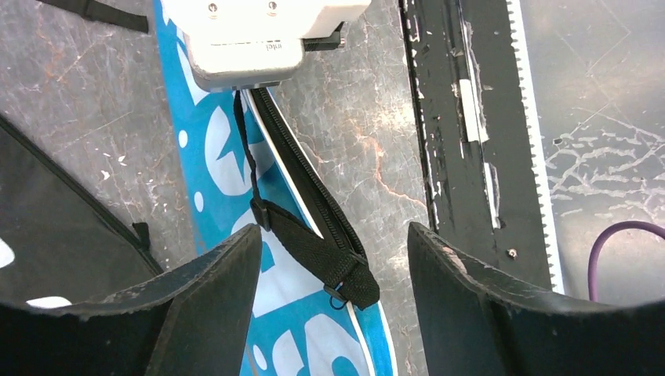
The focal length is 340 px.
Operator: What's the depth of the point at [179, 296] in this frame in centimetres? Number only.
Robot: 7.4
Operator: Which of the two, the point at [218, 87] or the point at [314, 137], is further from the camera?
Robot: point at [314, 137]
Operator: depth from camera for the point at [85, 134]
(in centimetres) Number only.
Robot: 37.7
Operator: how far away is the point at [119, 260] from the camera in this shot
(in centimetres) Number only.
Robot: 34.9
